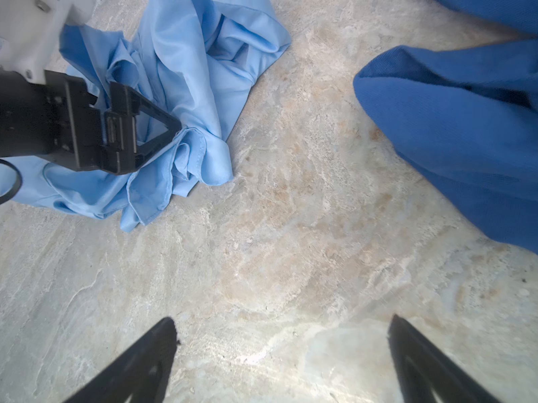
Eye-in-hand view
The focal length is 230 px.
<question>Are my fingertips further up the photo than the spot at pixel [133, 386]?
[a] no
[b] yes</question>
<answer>b</answer>
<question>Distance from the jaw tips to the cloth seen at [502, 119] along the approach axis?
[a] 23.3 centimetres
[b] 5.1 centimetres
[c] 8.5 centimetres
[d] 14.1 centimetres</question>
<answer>c</answer>
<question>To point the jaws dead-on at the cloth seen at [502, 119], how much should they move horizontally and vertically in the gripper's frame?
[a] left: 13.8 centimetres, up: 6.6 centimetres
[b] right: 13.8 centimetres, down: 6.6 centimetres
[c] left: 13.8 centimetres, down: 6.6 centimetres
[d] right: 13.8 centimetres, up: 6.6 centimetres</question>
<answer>d</answer>
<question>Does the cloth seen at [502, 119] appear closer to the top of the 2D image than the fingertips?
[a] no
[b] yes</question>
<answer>b</answer>
